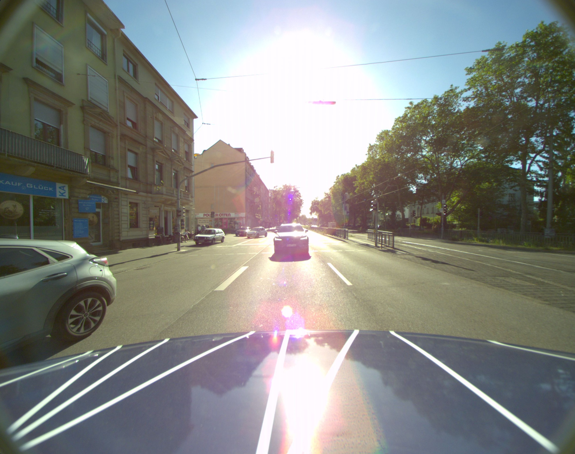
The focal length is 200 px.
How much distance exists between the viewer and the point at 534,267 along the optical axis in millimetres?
7207

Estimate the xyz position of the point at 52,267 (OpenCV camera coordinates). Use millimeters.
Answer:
(-3221, 514, 2752)

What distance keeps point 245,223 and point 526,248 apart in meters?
44.9

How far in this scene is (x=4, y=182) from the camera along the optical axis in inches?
310

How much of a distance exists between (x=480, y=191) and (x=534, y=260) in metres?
35.8

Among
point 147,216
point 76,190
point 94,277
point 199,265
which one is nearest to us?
point 94,277

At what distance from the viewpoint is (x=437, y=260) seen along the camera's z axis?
875 centimetres

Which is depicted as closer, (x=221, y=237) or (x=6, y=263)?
(x=6, y=263)

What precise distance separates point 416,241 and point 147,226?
2202cm

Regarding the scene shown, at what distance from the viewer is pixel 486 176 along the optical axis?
21605mm

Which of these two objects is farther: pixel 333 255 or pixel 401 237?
pixel 401 237

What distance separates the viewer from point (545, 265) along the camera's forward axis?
7643 millimetres

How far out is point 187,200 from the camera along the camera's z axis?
19460 millimetres

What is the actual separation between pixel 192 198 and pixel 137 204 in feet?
26.8

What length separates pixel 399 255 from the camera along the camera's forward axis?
10154 millimetres

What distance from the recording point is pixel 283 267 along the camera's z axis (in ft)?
26.2

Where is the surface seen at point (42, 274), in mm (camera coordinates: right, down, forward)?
(-3261, 595, 2679)

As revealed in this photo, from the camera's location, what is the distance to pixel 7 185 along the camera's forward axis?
26.2 ft

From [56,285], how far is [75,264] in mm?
496

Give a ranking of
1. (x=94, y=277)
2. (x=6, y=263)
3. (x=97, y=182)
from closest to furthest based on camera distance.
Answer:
1. (x=6, y=263)
2. (x=94, y=277)
3. (x=97, y=182)

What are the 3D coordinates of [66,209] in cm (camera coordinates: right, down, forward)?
(-1119, -100, 1016)

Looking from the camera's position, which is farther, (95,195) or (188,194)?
(188,194)

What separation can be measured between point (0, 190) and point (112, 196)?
4.87 meters
